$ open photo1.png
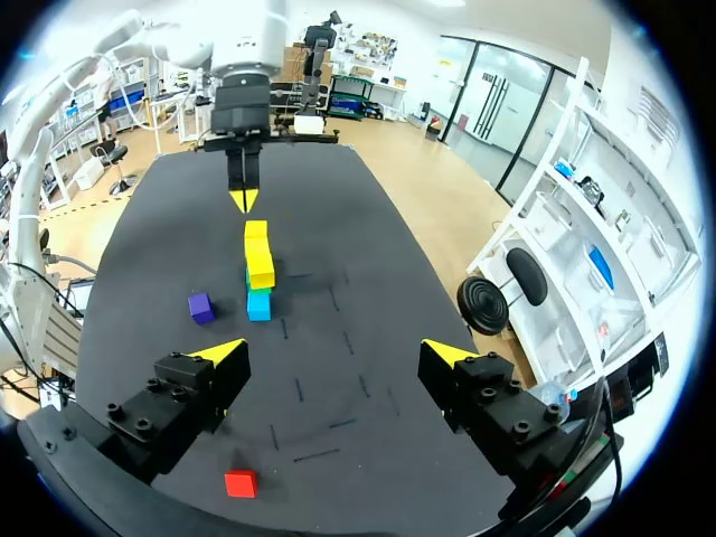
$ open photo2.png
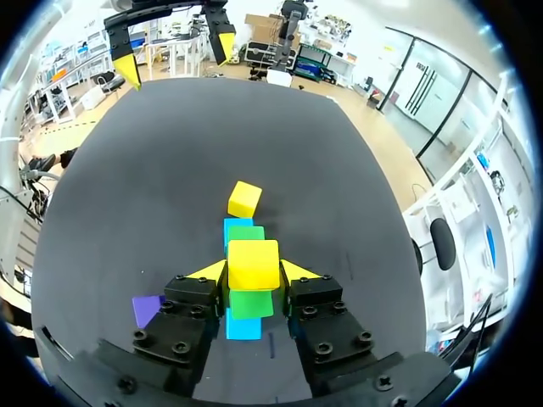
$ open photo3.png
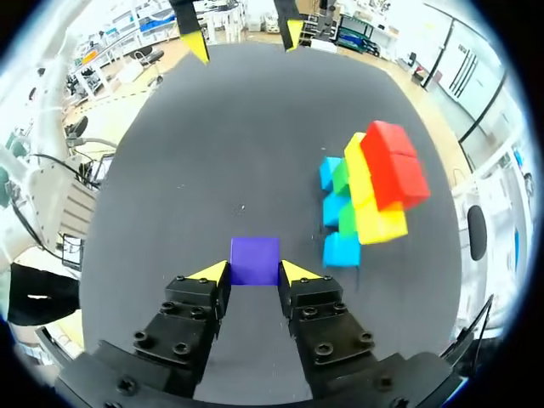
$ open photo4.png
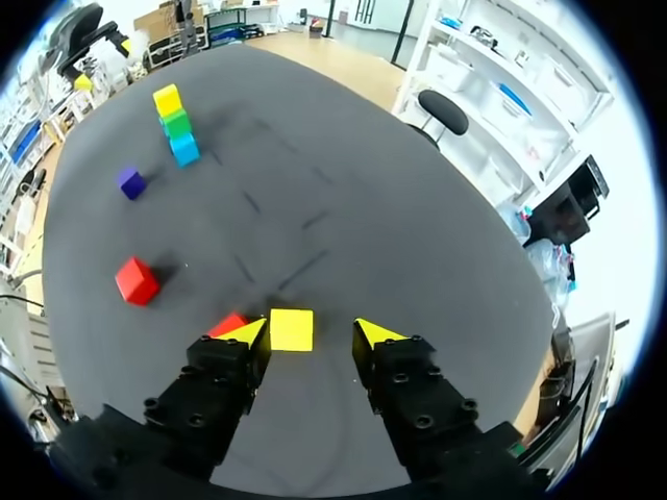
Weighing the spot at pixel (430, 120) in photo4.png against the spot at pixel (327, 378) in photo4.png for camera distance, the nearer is the spot at pixel (327, 378) in photo4.png.
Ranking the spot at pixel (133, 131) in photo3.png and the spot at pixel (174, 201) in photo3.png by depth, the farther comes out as the spot at pixel (133, 131) in photo3.png.
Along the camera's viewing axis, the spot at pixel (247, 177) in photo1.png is one foot out.
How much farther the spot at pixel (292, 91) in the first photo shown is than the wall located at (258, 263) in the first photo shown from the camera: eight feet.
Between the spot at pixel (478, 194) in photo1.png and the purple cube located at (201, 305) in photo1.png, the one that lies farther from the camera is the spot at pixel (478, 194) in photo1.png.
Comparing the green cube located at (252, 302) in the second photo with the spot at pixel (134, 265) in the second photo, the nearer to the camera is the green cube located at (252, 302) in the second photo.
